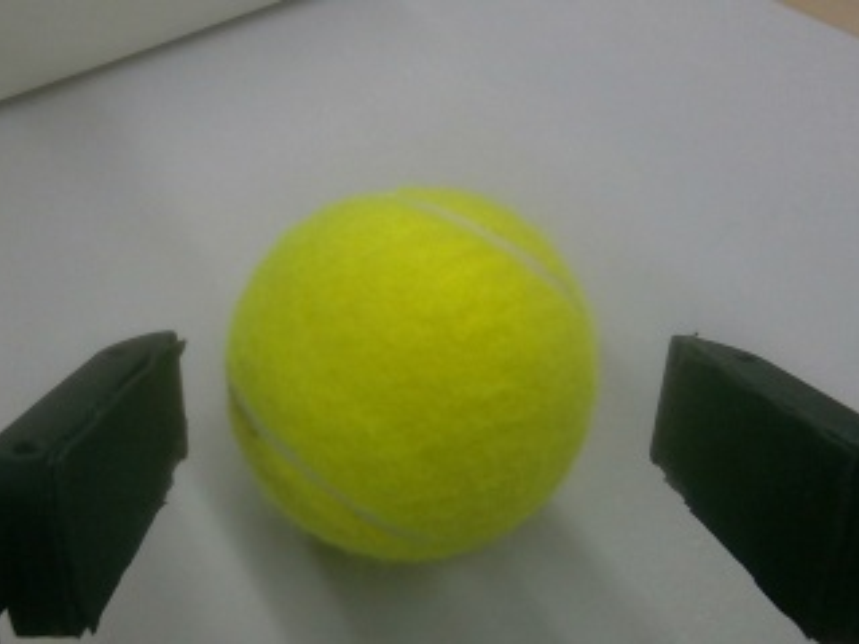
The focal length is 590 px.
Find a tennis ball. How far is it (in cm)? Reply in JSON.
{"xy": [409, 350], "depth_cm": 8.1}
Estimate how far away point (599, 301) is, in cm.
16.4
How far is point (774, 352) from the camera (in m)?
0.155
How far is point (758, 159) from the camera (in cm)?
19.9
